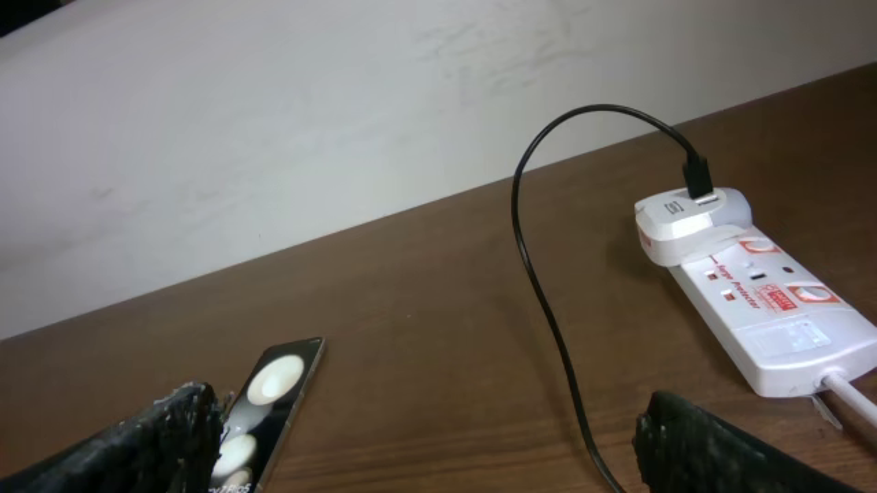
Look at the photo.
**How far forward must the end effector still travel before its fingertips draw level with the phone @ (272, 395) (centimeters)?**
About 22.9 centimeters.

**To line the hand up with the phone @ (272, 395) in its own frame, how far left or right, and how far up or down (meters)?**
It's 0.145 meters left and 0.213 meters down in the gripper's frame.

